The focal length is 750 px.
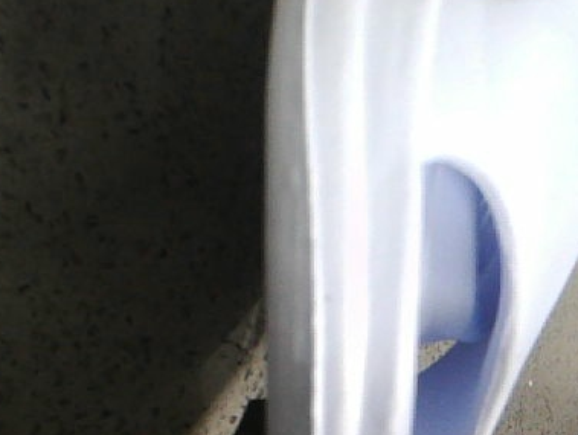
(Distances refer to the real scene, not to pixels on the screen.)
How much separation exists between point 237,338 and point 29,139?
6.7 cm

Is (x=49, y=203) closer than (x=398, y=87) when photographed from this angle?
No

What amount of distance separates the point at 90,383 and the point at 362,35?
0.087 m

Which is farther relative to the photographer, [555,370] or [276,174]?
[555,370]

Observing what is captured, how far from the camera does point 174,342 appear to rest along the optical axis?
157mm

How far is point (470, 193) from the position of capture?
0.131 metres

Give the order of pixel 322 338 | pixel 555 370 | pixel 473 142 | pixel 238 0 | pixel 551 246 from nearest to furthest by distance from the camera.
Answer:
pixel 322 338
pixel 473 142
pixel 551 246
pixel 238 0
pixel 555 370

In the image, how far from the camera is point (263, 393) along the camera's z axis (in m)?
0.170

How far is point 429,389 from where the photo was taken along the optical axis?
0.493ft

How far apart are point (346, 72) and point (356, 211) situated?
0.015m

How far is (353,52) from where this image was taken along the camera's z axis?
0.270 ft

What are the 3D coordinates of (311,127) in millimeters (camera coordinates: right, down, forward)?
(2, -9, 78)

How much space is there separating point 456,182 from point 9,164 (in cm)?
7.5

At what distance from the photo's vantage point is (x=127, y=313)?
0.147 meters

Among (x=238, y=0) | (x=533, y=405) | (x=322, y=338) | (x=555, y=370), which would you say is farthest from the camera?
(x=555, y=370)

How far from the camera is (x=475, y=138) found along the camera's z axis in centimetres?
11.9

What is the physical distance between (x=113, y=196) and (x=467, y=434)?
82mm

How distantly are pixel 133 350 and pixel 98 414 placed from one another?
0.045 ft

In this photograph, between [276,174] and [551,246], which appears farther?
[551,246]

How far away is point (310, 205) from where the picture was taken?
77mm

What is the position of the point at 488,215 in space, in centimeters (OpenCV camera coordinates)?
(3.6, 0.0, 13.3)

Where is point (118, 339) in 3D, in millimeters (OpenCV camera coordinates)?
(-33, 23, 145)

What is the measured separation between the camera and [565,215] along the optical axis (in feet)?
0.473
